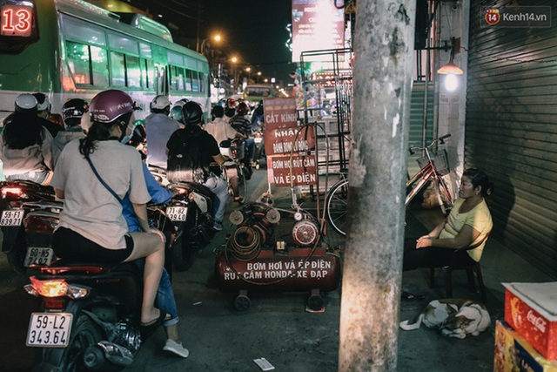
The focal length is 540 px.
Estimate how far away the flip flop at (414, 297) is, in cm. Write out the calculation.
Edges: (400, 296), (424, 296)
Physical size ~ 24.0 cm
Size in the image = 424 - 400 = 24 px
Distance = focal length * physical size / size in the image = 540 * 24.0 / 24 = 540.0 cm
